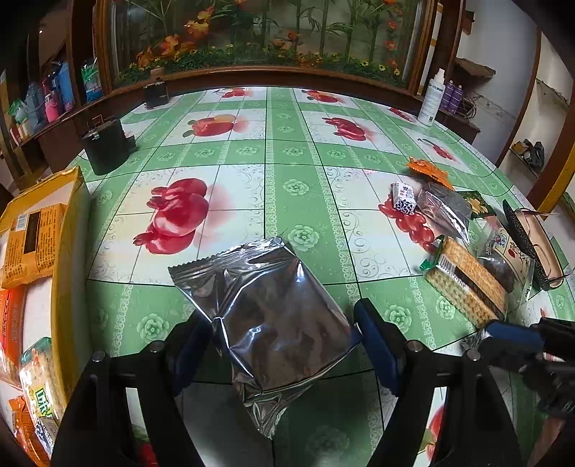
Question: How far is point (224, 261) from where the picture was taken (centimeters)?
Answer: 11.0

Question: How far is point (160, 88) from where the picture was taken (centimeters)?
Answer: 33.9

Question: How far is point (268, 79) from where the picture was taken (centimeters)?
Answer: 90.4

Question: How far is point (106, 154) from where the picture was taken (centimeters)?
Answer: 18.7

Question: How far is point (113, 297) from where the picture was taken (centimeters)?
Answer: 11.5

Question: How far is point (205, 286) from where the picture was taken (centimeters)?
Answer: 9.7

